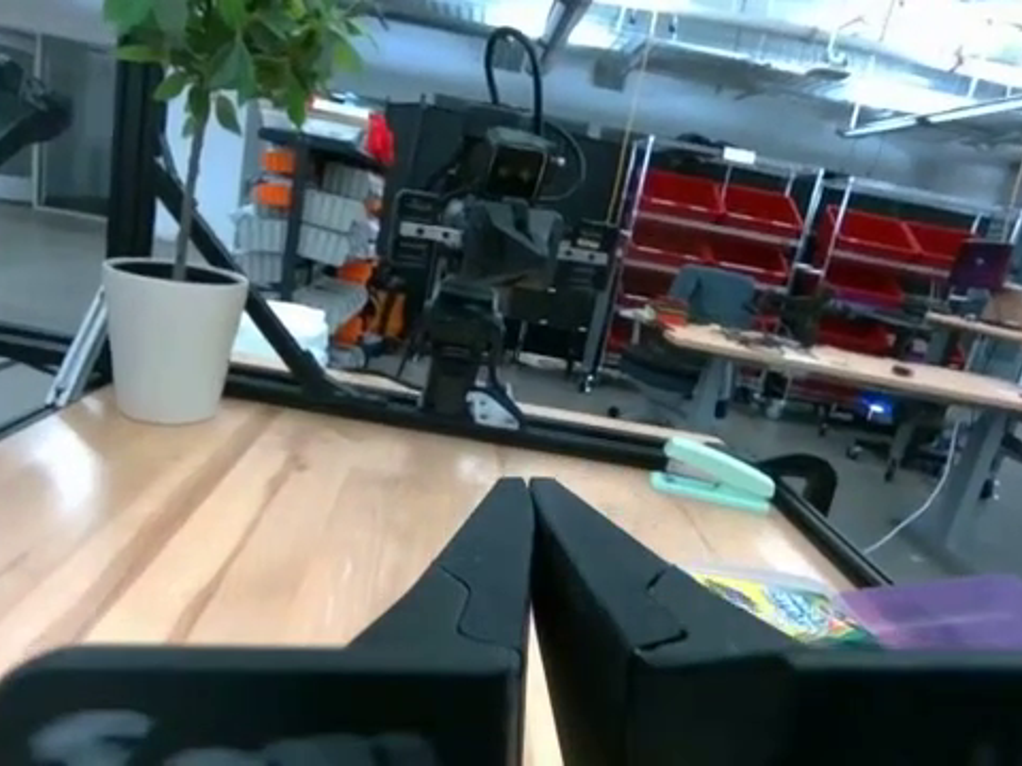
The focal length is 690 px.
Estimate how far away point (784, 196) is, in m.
4.196
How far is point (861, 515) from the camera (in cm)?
299.6
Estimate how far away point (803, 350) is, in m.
2.662
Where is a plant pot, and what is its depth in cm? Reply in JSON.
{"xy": [171, 318], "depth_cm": 60.7}
